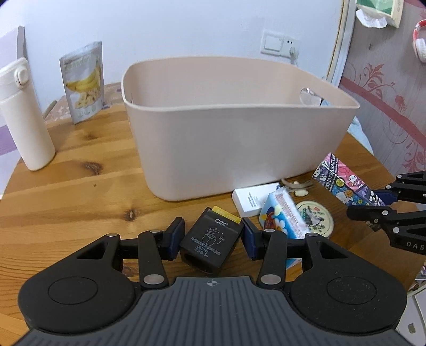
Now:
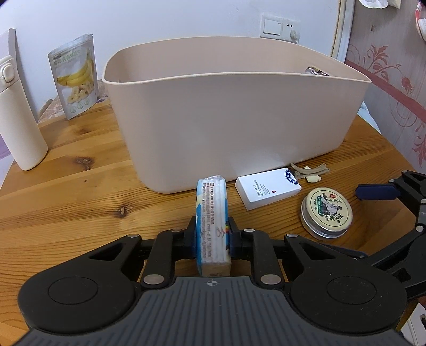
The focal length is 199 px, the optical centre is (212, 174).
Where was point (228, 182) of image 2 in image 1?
[225, 193]
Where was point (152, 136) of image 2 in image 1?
[166, 153]
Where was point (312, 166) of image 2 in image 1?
[301, 181]
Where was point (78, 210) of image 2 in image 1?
[89, 212]
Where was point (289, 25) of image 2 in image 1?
[289, 42]
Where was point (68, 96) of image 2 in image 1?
[76, 101]
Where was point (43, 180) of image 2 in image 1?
[51, 181]
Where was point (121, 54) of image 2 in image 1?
[133, 69]
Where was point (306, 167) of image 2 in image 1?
[295, 182]
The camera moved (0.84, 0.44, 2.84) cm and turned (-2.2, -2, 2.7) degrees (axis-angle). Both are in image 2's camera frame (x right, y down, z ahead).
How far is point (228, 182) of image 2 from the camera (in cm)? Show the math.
Same point in image 1: (225, 193)
Lens distortion: small
Corrected for the turn = (225, 193) rotated by (2.2, 2, -2.7) degrees = (233, 185)
Shift in x = 233 − 228 = 5 px, too small to triangulate
Depth ≈ 20.6 cm
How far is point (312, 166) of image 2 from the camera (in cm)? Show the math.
Same point in image 1: (301, 181)
Lens distortion: too large to triangulate
Depth ≈ 22.8 cm
